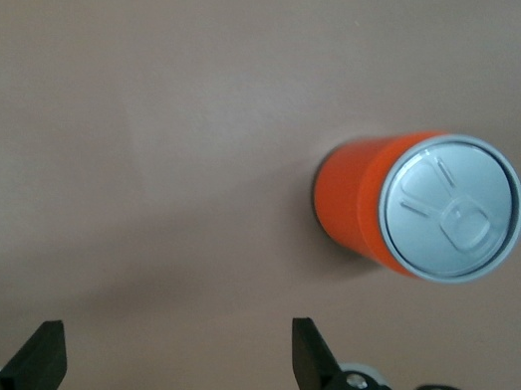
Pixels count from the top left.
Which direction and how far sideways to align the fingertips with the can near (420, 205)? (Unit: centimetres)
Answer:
25.4 centimetres right
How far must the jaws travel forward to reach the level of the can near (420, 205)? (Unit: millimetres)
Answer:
262 millimetres
